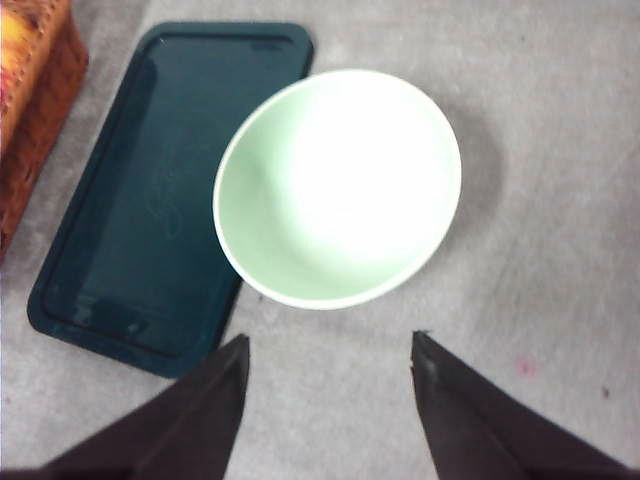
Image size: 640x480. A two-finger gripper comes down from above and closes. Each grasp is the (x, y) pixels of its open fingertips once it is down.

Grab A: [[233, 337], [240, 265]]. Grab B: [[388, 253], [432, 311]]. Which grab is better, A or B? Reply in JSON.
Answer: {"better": "B", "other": "finger_hits_object"}

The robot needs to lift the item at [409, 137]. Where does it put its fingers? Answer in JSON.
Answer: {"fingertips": [[233, 274], [285, 238]]}

